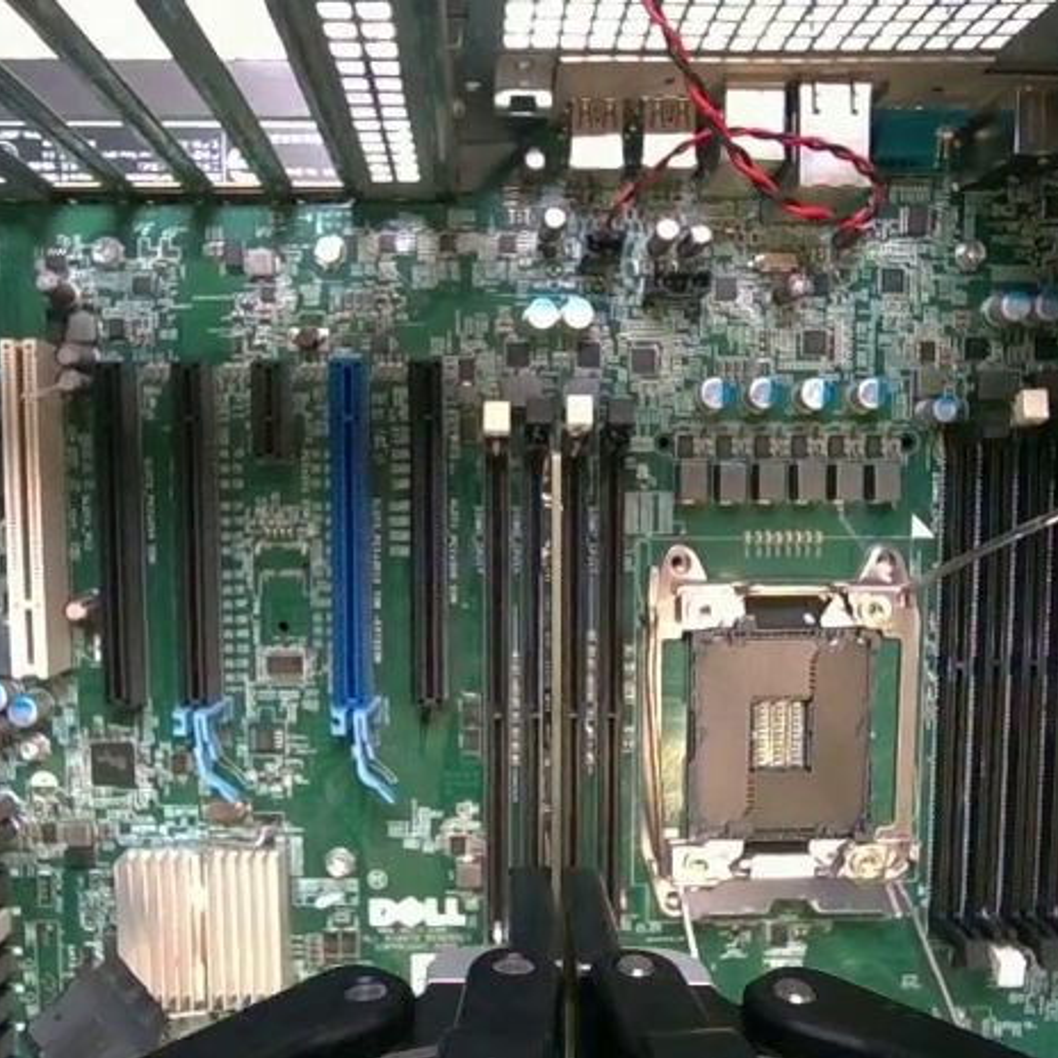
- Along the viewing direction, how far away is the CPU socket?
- 24.7 cm
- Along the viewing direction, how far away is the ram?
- 24.0 cm
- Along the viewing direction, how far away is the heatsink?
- 24.3 cm
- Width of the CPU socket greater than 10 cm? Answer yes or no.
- no
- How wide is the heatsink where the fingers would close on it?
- 4.5 cm
